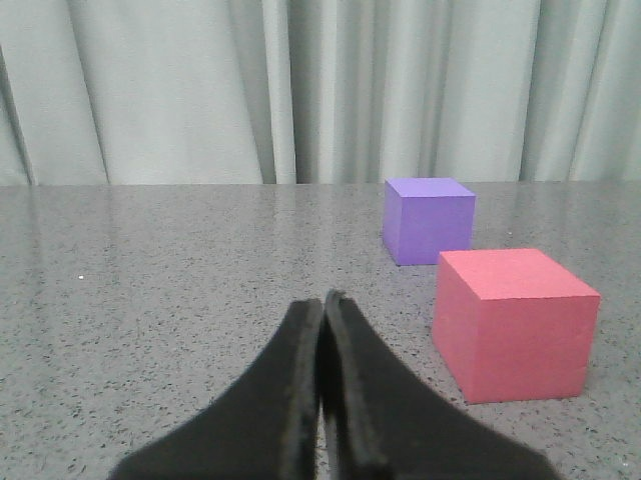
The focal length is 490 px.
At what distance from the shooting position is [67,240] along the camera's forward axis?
1.500 feet

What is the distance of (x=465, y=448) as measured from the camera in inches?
2.39

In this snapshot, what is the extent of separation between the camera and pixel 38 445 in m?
0.220

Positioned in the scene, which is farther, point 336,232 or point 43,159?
point 43,159

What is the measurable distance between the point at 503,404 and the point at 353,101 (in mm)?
474

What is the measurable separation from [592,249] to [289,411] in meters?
0.447

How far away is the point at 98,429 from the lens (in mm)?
229

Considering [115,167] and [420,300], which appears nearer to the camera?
[420,300]

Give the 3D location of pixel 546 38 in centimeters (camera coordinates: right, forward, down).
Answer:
(28.8, 63.3, -22.9)

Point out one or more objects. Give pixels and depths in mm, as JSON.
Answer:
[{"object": "pinkish-red block", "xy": [513, 319], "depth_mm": 234}]

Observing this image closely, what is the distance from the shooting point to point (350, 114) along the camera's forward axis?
0.652 metres

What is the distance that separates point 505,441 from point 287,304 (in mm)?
286

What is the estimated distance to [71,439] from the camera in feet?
0.735

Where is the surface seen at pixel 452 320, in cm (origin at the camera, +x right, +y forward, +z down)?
(7.1, 26.8, 5.6)

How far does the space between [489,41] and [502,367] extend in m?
0.493

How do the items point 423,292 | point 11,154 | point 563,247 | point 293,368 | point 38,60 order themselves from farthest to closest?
point 11,154
point 38,60
point 563,247
point 423,292
point 293,368

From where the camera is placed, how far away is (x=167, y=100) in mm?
617

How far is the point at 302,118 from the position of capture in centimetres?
65.4
